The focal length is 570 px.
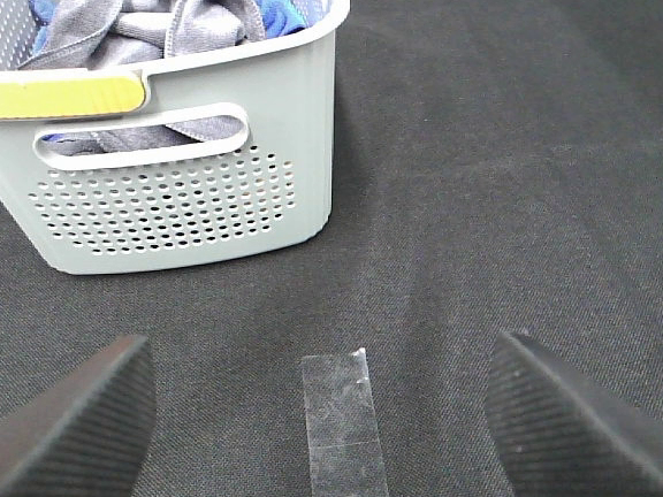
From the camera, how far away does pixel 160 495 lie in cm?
34.0

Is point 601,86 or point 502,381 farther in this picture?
point 601,86

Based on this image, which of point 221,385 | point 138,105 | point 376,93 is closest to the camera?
point 138,105

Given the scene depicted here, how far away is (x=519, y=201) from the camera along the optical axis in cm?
47.8

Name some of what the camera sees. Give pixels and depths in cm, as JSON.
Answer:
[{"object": "tape strip", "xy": [347, 435], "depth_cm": 36.1}, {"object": "basket", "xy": [161, 204], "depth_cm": 37.3}, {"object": "blue cloth", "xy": [283, 9], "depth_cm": 53.8}]

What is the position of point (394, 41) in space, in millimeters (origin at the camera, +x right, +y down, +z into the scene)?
(70, -230, 626)

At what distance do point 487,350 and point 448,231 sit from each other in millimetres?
106

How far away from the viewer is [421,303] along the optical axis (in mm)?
418

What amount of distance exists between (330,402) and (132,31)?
0.320m

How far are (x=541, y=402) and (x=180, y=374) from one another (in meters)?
0.324

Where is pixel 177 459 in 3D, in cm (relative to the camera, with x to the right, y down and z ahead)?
(-9.4, 12.8, 35.2)

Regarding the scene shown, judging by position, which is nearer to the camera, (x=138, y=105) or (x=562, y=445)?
(x=562, y=445)

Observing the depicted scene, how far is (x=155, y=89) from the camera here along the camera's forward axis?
300mm

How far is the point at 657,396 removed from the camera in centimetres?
37.4

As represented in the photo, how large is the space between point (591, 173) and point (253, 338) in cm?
32.2

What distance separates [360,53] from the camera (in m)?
0.614

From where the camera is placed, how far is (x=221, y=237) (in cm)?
41.3

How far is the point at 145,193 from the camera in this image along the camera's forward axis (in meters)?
0.363
